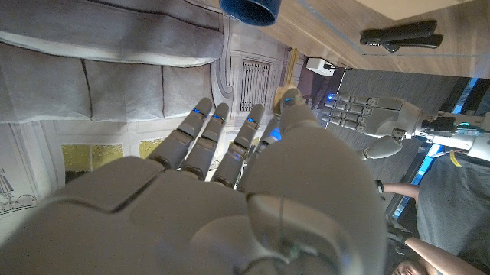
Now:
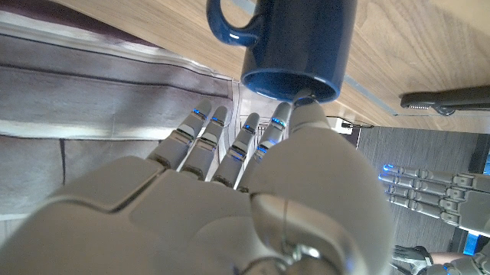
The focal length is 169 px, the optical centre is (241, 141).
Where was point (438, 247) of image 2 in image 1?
[394, 179]
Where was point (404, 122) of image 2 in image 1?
[374, 63]
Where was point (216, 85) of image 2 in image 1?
[208, 18]
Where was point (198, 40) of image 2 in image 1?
out of view
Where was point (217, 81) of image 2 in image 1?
[208, 13]
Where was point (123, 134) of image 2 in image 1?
[131, 58]
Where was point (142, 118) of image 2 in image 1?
[145, 45]
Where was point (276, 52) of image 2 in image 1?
out of view
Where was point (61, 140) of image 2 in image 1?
[82, 60]
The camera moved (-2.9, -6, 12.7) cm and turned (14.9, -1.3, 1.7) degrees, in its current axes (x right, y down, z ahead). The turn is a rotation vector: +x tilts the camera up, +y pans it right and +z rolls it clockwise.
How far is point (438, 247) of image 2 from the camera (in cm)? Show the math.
In image 1: (394, 179)
Lens distortion: small, but non-square pixels can throw off triangulation
Depth ≈ 130.0 cm
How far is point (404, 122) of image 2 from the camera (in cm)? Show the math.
In image 1: (374, 63)
Lens distortion: small, but non-square pixels can throw off triangulation
Depth ≈ 58.3 cm
